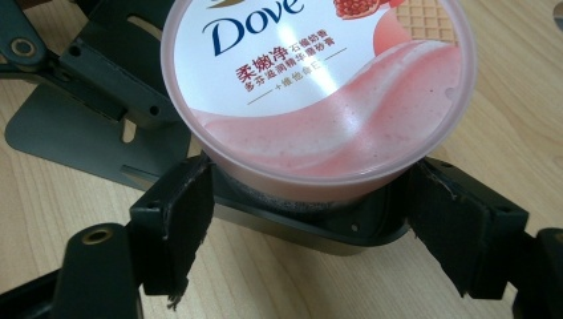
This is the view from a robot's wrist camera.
Prompt: the depth at the jar near (319, 93) in metres? Number only.
Response: 0.083

Prompt: Which one is more distant from the lens: the spot at (380, 250) or the spot at (248, 174)?
Response: spot at (380, 250)

Prompt: Give me the range from the camera to the spot at (175, 221). Answer in metres. Number only.
Response: 0.068

